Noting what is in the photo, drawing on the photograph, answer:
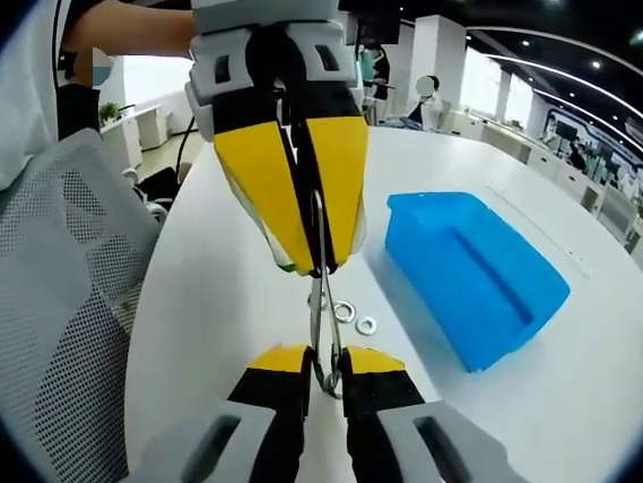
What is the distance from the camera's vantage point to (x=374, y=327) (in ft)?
0.531

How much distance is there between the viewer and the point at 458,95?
324.1 centimetres

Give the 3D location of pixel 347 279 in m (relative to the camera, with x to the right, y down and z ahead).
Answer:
(0.022, 0.032, 0.199)

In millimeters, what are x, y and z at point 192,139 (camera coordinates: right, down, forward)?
(-2112, -1649, 3242)

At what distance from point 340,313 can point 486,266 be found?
0.169 metres

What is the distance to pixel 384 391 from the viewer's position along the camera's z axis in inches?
2.70

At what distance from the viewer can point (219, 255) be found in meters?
0.213

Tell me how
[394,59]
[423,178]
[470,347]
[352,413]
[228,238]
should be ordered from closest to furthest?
[352,413] < [470,347] < [228,238] < [423,178] < [394,59]

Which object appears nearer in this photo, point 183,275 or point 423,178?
point 183,275

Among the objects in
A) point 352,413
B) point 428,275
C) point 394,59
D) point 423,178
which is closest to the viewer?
point 352,413

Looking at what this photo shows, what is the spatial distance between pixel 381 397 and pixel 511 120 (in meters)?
6.185

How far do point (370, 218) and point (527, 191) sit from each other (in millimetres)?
505

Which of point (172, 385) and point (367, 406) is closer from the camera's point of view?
point (367, 406)

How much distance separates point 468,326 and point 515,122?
19.392ft

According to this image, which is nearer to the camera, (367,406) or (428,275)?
(367,406)

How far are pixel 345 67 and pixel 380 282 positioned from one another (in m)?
0.165

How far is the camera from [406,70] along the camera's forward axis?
343.7cm

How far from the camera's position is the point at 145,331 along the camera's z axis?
0.138m

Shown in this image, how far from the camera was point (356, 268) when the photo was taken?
0.210 m

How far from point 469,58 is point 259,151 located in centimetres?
535.5

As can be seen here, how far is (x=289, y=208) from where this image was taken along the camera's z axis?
69 mm

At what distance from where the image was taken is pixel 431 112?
78.64 inches

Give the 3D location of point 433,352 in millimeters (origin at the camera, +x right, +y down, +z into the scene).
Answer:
(80, 80, 145)
